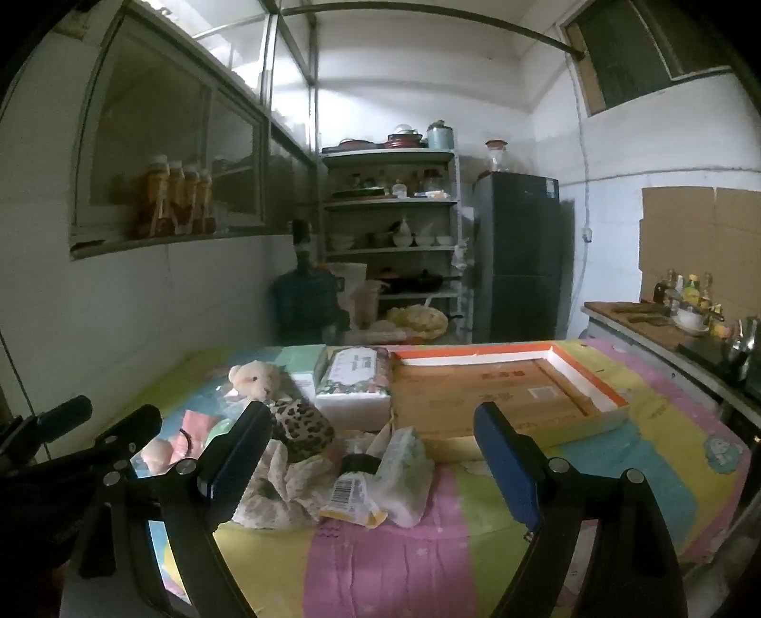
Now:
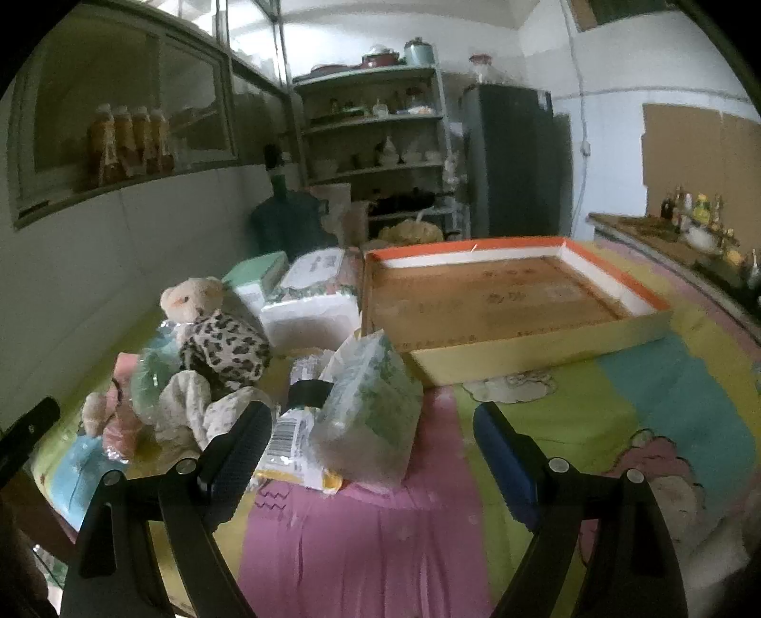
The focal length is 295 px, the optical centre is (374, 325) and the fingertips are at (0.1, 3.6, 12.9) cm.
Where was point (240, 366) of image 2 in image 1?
[312, 440]
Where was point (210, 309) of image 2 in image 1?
[273, 389]
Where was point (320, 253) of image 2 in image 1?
[356, 351]
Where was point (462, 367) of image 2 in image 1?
[460, 450]
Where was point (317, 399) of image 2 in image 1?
[366, 467]
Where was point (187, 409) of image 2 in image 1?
[271, 467]
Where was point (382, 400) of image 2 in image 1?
[412, 469]
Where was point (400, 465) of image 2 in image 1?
[420, 510]
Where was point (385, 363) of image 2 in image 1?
[415, 447]
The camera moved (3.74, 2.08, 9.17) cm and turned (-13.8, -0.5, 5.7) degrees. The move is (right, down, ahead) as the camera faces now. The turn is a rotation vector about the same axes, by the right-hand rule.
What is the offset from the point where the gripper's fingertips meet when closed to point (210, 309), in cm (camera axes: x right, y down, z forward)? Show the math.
Same point in image 1: (273, 389)
Lens distortion: too large to triangulate
Estimated depth ~ 22.9 cm
Right of the camera ~ -14.4 cm
Down from the camera ~ -1.4 cm
From the fingertips = (right, down, depth) - fingertips = (-14.4, -1.4, 22.9) - (0.1, 3.6, 12.9) = (-14.5, -5.0, 10.0) cm
Would the fingertips close on that exact spot? no
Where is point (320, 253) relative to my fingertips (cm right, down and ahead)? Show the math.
Same point in image 1: (356, 351)
Lens distortion: small
With the camera's turn undone = (356, 351) rotated by (13.8, 0.5, -5.7) degrees = (358, 281)
Disparity in x = 358 - 320 = 38 px
Pixels from centre = 358 - 374 = -16 px
Depth = (focal length * move right - pixels from centre * move ahead) / disparity = (295 * 3.74 - (-16) * 9.17) / 38 = (1103.3 - (-146.72)) / 38 = 1250.02 / 38 = 32.9 cm
Right of the camera ~ -6.2 cm
Down from the camera ~ -8.3 cm
From the fingertips = (right, down, depth) - fingertips = (-6.2, -8.3, 32.9) - (0.1, 3.6, 12.9) = (-6.3, -11.9, 20.0) cm
Would the fingertips close on that exact spot? no
